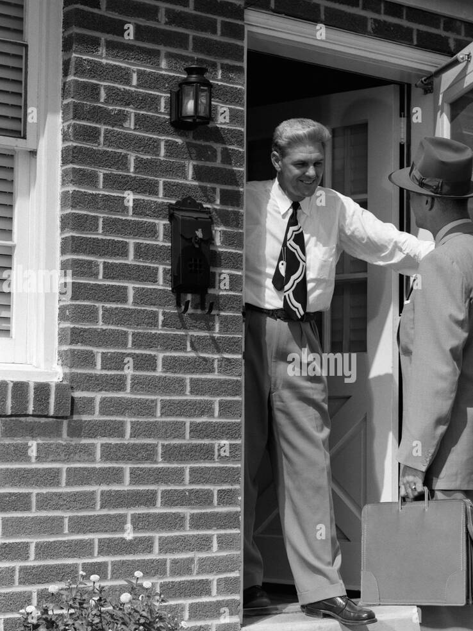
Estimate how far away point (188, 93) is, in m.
4.789
